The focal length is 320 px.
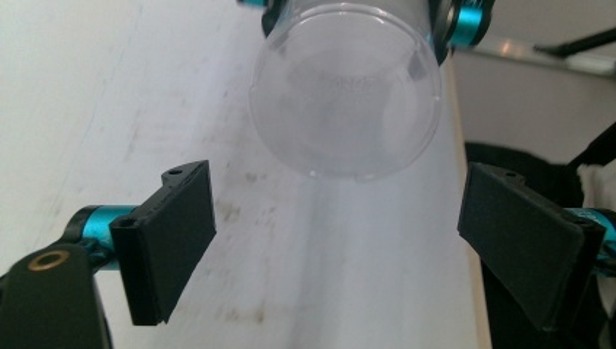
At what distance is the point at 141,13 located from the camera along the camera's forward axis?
12.26 inches

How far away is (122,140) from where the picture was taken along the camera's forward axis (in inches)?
9.82

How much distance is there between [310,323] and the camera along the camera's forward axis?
201mm

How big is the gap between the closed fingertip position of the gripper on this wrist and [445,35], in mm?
79

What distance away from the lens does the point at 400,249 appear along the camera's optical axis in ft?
0.740

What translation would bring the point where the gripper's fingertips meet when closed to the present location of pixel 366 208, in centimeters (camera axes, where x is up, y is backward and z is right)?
(-1.8, -12.4, 3.5)

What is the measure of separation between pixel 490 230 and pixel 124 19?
0.359m

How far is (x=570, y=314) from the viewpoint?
6.9 cm

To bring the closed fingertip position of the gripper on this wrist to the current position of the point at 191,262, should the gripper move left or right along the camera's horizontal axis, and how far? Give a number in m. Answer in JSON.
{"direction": "left", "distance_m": 0.043}

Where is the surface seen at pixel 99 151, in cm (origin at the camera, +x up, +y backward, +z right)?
(1.8, -24.4, -16.2)

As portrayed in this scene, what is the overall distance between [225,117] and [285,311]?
0.160m

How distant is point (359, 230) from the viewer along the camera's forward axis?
23.0 cm

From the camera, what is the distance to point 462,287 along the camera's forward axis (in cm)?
21.7

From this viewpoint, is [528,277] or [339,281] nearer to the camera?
[528,277]

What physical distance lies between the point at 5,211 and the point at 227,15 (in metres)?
0.248

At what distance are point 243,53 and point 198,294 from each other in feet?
0.702

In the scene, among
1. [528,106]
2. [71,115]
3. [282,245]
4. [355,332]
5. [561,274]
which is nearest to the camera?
[561,274]

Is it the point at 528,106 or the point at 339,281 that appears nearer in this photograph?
the point at 339,281

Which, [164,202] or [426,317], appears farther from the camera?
[426,317]

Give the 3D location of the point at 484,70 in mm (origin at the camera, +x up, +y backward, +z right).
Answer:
(359, -1081, 609)

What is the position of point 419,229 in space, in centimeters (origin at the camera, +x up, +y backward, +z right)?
(-4.0, -23.3, 8.2)

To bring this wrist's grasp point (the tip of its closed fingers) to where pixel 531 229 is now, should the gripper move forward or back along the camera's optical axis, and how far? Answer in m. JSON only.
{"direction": "back", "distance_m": 0.037}

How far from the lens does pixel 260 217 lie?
229 millimetres

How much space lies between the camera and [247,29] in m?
0.311

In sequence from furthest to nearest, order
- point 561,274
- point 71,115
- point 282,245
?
point 71,115
point 282,245
point 561,274

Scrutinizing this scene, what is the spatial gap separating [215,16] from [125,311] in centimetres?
27.3

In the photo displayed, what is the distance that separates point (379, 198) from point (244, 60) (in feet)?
0.579
